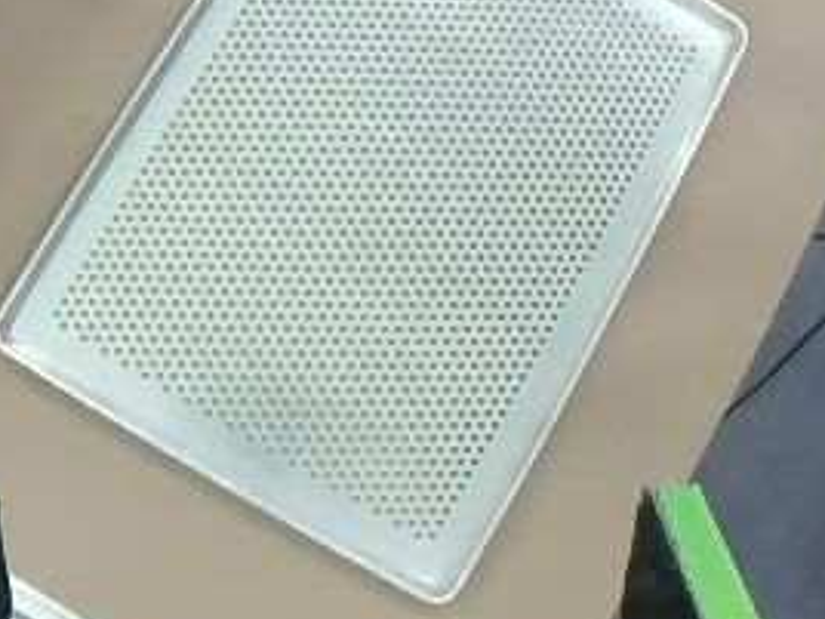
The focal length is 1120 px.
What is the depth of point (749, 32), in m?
0.680
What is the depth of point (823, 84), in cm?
68.0
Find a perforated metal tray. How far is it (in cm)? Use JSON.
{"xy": [389, 192], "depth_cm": 65.2}
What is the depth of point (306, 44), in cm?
66.3
